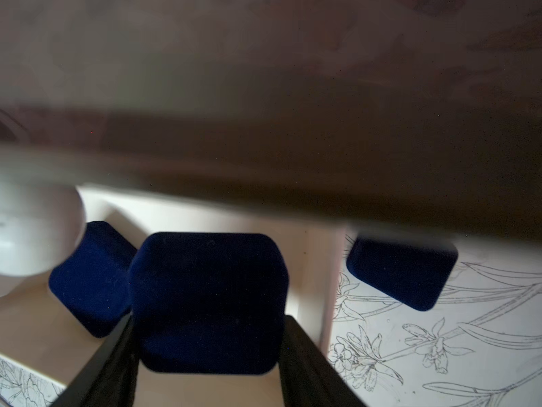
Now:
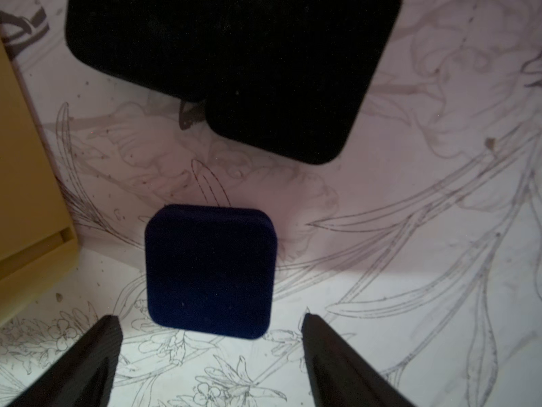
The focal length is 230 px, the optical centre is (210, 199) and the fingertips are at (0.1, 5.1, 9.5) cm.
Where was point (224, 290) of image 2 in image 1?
[414, 272]
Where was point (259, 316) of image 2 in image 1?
[430, 296]
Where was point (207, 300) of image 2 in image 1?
[400, 273]
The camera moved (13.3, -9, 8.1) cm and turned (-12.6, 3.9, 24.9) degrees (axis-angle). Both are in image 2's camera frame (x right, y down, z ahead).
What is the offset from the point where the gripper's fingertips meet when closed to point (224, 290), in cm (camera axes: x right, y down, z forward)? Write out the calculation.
Same point in image 1: (414, 272)
Lens distortion: small
With the camera's turn undone = (414, 272) rotated by (12.6, -3.9, -24.9) degrees = (388, 136)
Disparity in x = 388 - 224 = 164 px
Pixels from centre = 388 - 210 = 178 px
Depth = (focal length × move right - pixels from centre × move ahead) / disparity = (230 × 13.3 - 178 × 8.1) / 164 = (3059 - 1441.8) / 164 = 1617.2 / 164 = 9.9 cm
Right of the camera ≈ 0.6 cm
Down from the camera ≈ 3.7 cm
Offset = (right, down, depth) - fingertips = (0.6, 3.7, 9.9) - (0.1, 5.1, 9.5) = (0.5, -1.4, 0.4) cm
Between the fingers? maybe
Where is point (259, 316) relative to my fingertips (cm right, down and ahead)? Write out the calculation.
Same point in image 1: (430, 296)
Lens distortion: small
With the camera's turn undone = (430, 296) rotated by (12.6, -3.9, -24.9) degrees = (406, 150)
Disparity in y = 150 - 316 = -166 px
Pixels from centre = 150 - 199 = -49 px
Depth = (focal length × move down - pixels from centre × move ahead) / disparity = (230 × (-9) - (-49) × 8.1) / (-166) = (-2070 - (-396.9)) / (-166) = -1673.1 / (-166) = 10.1 cm
Right of the camera ≈ 2.1 cm
Down from the camera ≈ 4.8 cm
Offset = (right, down, depth) - fingertips = (2.1, 4.8, 10.1) - (0.1, 5.1, 9.5) = (2.0, -0.3, 0.6) cm
Between the fingers? maybe
